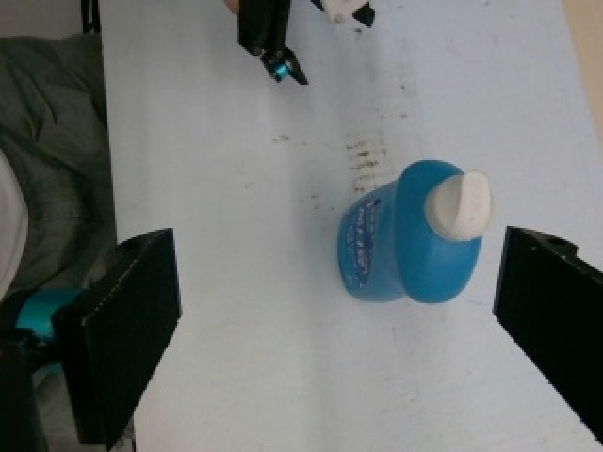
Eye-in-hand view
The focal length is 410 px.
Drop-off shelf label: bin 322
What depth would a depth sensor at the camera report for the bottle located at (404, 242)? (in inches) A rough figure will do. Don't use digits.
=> Nine inches.
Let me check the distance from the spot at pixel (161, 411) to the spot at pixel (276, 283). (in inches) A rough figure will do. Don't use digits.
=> Six inches.
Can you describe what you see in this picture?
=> A blue plastic bottle with a white cap is on a scuffed white surface, with black gripper jaws at the left and right edges, part of another black mechanical device at the top, and dark grey-green fabric on the left.
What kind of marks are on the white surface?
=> It has small dark brownish smudges and specks.
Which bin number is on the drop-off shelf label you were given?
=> The label says bin 322.
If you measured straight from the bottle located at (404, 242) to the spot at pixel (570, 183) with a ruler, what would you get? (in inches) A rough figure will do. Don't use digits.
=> Twelve inches.
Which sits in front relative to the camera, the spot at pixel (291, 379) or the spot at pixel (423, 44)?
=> The spot at pixel (291, 379).
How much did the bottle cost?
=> I can't tell the bottle's price from this photo.
